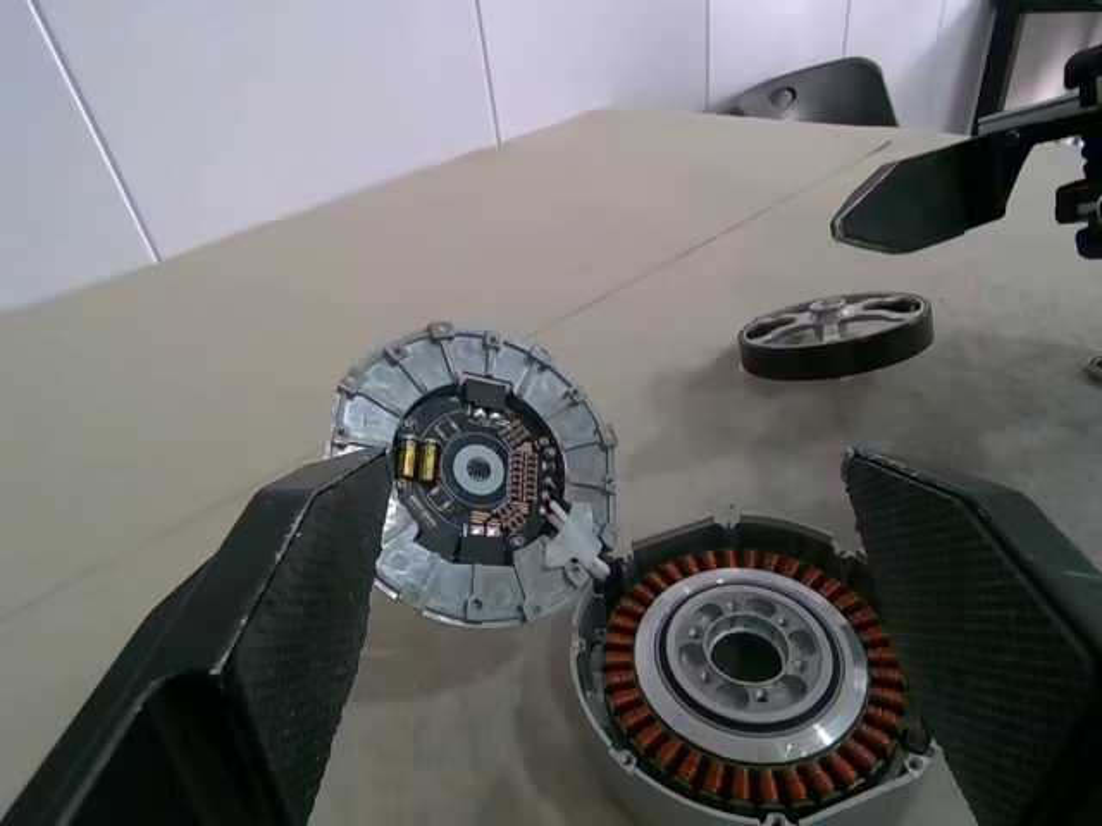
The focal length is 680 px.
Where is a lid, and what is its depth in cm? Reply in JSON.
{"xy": [500, 529], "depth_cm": 13.5}
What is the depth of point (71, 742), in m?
0.053
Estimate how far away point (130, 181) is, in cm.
45.0
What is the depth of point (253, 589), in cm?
6.0
